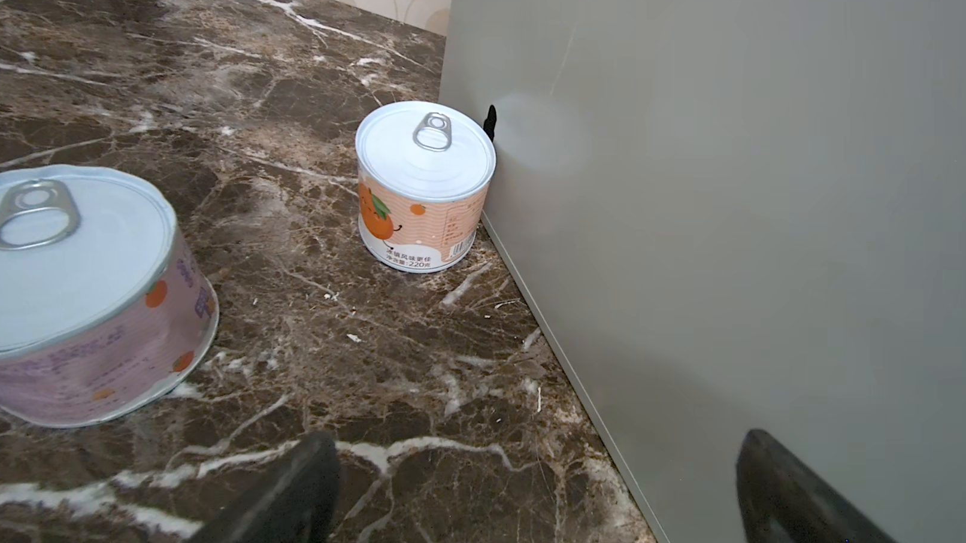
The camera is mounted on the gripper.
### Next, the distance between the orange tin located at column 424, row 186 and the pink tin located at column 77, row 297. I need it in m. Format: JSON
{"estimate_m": 0.13}

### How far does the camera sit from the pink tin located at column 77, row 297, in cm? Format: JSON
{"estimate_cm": 13}

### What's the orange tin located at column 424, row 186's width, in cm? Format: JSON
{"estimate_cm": 7}

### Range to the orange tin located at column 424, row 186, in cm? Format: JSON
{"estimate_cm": 21}

